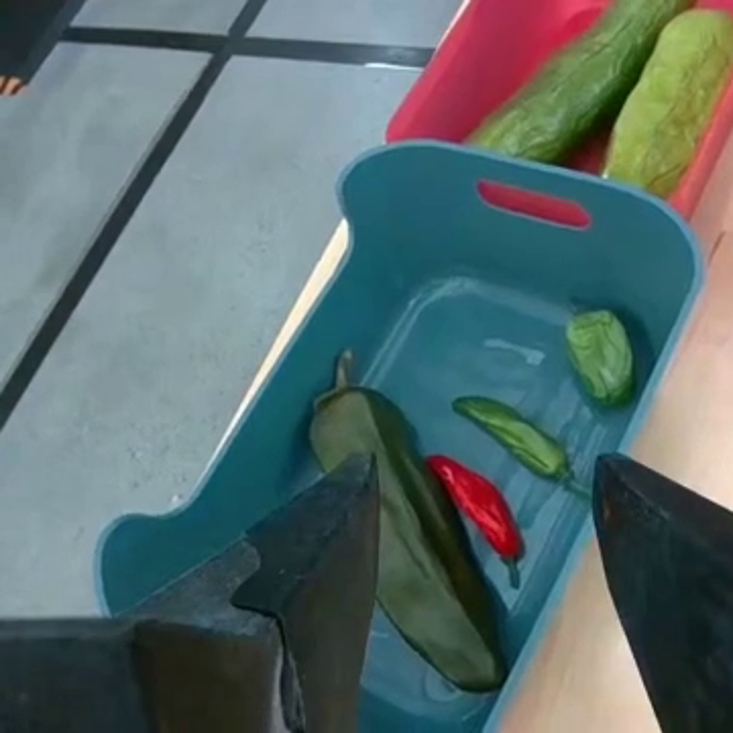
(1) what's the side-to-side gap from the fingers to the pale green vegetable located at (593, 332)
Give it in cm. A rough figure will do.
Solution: My estimate is 6 centimetres right.
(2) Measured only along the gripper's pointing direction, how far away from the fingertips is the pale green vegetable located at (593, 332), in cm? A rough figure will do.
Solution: 15 centimetres or so.
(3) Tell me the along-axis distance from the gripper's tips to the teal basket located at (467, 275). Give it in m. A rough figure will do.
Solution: Approx. 0.20 metres.
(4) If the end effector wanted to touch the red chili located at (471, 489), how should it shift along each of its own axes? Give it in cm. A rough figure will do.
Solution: Measured from the fingertips in the gripper's own frame, the red chili located at (471, 489) lies 1 centimetre right, 8 centimetres down and 13 centimetres forward.
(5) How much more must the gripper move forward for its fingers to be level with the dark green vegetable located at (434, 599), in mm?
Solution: The dark green vegetable located at (434, 599) is 90 millimetres ahead.
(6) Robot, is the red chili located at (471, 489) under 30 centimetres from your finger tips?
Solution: Yep.
